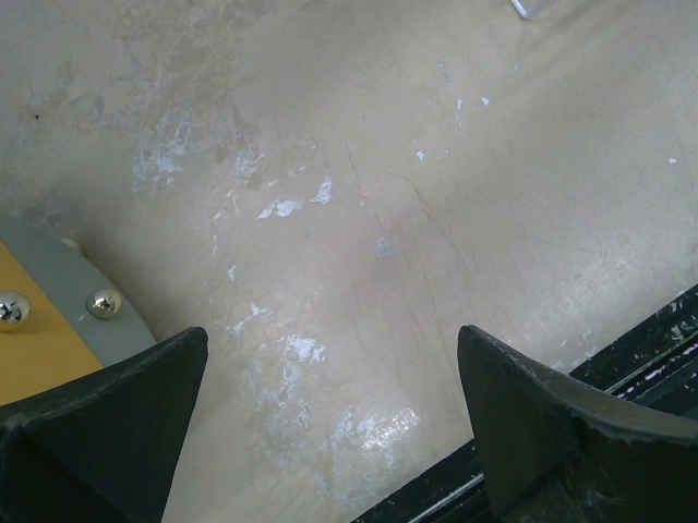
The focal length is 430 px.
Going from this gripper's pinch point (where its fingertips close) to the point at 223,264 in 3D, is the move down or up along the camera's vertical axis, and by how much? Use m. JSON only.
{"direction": "up", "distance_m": 0.026}

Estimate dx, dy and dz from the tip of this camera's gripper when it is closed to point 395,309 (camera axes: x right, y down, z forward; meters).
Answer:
(0.043, 0.014, 0.218)

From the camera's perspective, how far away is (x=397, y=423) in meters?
0.368

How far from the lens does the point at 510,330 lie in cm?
36.2

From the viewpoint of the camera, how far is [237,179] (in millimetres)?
371

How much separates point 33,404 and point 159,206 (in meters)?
0.323

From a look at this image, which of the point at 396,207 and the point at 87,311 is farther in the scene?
the point at 396,207

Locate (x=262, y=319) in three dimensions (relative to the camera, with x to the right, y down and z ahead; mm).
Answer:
(-81, 48, 372)

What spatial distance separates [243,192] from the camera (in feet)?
1.215

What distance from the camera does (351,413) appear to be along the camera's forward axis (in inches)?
14.54

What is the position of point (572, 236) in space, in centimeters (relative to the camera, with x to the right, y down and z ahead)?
(18.5, -2.4, 35.8)

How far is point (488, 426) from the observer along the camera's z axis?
0.382ft

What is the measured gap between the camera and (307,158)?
0.367 metres

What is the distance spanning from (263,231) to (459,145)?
184 mm

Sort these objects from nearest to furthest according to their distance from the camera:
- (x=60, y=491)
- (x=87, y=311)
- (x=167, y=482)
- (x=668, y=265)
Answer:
(x=60, y=491) → (x=167, y=482) → (x=87, y=311) → (x=668, y=265)

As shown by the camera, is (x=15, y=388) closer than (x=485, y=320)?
Yes

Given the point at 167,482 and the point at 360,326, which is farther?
the point at 360,326

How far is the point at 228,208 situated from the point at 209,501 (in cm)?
26.2

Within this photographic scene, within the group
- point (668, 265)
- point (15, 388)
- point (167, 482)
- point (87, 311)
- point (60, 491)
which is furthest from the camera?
point (668, 265)

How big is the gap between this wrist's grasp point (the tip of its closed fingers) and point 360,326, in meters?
0.222

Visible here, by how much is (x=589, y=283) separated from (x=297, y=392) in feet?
0.880

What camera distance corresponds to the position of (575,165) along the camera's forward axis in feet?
1.172

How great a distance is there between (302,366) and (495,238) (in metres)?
0.200

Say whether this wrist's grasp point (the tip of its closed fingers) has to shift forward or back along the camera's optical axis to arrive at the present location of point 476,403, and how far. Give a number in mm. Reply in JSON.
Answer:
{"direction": "back", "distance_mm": 21}

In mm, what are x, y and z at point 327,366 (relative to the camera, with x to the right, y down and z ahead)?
(-23, 88, 370)

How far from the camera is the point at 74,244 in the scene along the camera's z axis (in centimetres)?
37.0

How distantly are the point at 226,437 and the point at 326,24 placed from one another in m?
0.373
